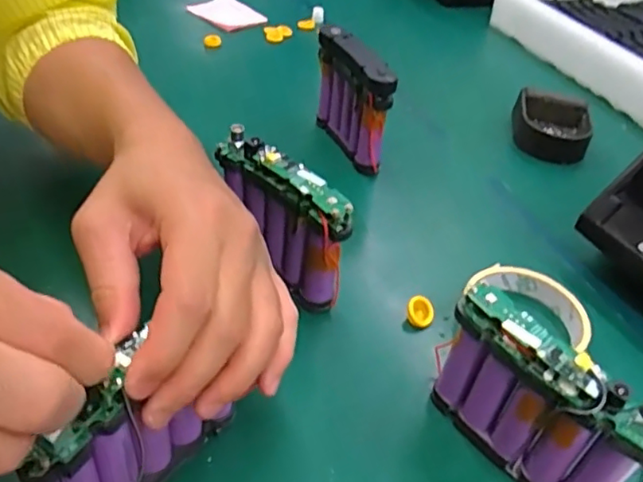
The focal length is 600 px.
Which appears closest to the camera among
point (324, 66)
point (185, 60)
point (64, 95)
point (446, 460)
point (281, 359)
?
point (281, 359)

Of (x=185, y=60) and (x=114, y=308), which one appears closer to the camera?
(x=114, y=308)

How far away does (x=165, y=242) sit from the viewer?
26.3cm

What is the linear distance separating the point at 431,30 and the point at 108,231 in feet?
2.614

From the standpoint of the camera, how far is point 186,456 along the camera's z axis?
1.064ft

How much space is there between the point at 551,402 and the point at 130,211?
22.6 cm

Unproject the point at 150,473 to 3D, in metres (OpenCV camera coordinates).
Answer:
(-0.087, 0.119, 0.304)

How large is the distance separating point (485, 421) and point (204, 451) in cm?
16.1

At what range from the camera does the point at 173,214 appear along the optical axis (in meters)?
0.270

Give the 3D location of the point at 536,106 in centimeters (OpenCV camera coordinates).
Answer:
(23.8, -14.9, 66.0)

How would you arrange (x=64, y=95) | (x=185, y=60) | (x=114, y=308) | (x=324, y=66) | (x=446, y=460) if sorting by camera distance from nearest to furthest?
(x=114, y=308) < (x=446, y=460) < (x=64, y=95) < (x=324, y=66) < (x=185, y=60)

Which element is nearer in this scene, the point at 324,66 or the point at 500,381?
the point at 500,381

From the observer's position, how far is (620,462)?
0.290 metres

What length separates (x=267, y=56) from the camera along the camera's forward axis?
0.763 m

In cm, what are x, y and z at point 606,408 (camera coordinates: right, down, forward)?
(13.3, 7.8, 27.7)

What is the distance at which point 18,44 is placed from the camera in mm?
421

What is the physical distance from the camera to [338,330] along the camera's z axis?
0.417 metres

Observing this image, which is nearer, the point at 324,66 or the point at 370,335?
the point at 370,335

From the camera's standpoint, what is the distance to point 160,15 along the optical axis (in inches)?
31.85

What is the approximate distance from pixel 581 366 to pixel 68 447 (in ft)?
0.761

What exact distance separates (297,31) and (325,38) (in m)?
0.263

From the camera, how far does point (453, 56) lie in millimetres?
911

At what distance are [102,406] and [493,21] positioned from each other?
836 millimetres
